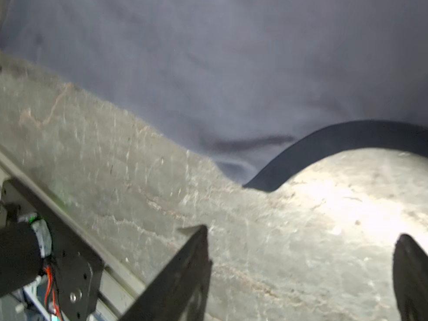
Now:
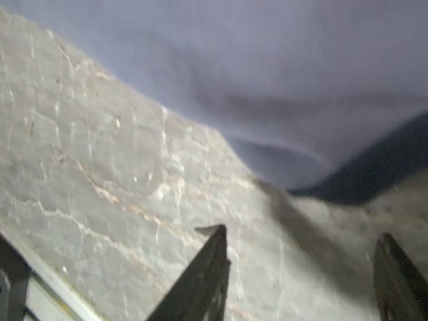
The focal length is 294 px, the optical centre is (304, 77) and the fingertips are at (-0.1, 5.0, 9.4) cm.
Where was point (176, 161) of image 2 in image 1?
[194, 180]
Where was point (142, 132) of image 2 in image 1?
[176, 166]
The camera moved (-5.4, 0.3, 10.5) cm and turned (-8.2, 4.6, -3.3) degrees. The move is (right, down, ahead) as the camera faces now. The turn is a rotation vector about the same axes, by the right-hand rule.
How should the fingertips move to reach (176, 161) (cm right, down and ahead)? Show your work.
Same point in image 1: (194, 180)
Lens distortion: small, but non-square pixels can throw off triangulation
Depth by eye ≈ 12.7 cm
Right of the camera ≈ -5.5 cm
Down from the camera ≈ 3.4 cm
From the fingertips = (right, down, depth) - fingertips = (-5.5, 3.4, 12.7) - (-0.1, 5.0, 9.4) = (-5.4, -1.6, 3.3) cm
Between the fingers? no
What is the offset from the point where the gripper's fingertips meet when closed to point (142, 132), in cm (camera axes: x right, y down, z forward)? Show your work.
Same point in image 1: (176, 166)
Lens distortion: small, but non-square pixels can throw off triangulation
Depth by eye ≈ 13.3 cm
Right of the camera ≈ -7.3 cm
Down from the camera ≈ 2.3 cm
From the fingertips = (right, down, depth) - fingertips = (-7.3, 2.3, 13.3) - (-0.1, 5.0, 9.4) = (-7.2, -2.7, 3.9) cm
Between the fingers? no
